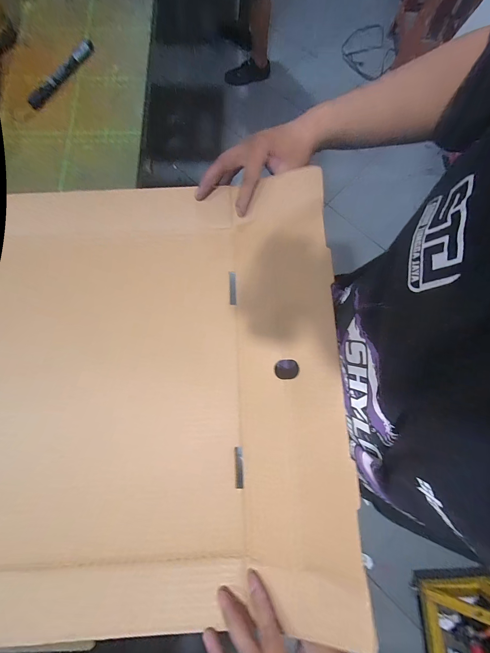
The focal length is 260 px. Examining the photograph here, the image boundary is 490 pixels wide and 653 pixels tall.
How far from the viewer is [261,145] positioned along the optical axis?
28.4 centimetres

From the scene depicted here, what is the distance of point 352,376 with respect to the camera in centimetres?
22.3

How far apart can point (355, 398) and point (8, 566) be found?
14.53 inches

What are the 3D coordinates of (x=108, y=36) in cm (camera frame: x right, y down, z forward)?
(-21.5, -45.8, 40.7)

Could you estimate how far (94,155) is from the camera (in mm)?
360

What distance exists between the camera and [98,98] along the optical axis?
376 mm

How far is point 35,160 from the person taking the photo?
1.190 ft

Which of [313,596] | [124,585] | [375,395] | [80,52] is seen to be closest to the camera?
[375,395]

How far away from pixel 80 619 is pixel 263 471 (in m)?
0.206

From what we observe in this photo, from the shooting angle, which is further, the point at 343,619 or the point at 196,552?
the point at 196,552

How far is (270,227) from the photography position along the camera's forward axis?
29.9 cm

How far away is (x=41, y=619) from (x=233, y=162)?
486 mm

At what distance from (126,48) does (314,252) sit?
1.542 ft

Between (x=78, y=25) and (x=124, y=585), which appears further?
(x=78, y=25)

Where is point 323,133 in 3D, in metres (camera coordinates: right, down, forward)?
(0.085, -0.209, 0.279)

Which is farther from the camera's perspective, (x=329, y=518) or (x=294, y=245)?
(x=294, y=245)

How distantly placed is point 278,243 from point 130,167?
0.246 meters

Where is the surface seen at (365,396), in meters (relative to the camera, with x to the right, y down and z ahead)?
(0.098, 0.057, 0.210)

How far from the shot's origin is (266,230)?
0.301 m

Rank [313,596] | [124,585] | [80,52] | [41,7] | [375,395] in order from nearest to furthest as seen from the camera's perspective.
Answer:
[375,395] < [313,596] < [124,585] < [80,52] < [41,7]

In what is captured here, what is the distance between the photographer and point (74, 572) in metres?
0.247

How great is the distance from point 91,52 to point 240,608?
72.8 cm

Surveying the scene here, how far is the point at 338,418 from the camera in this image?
0.237 metres
